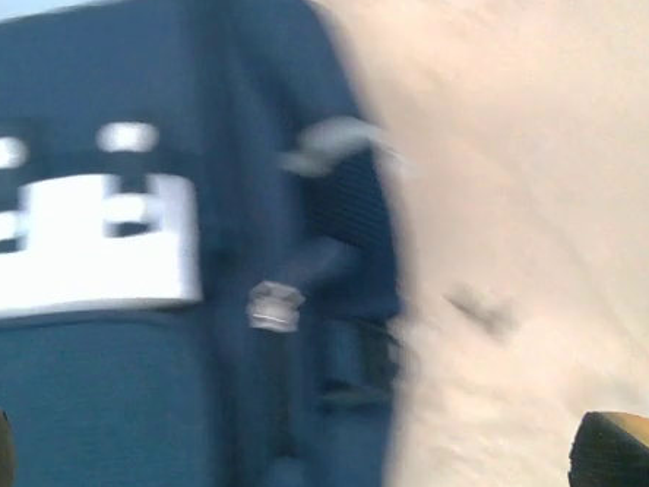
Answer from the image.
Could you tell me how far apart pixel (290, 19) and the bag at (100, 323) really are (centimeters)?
17.5

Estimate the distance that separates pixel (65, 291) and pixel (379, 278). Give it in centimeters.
12.8

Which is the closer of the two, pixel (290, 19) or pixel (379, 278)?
pixel (379, 278)

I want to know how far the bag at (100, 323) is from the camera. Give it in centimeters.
21.5

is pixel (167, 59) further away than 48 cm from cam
No.

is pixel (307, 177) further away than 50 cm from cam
No.

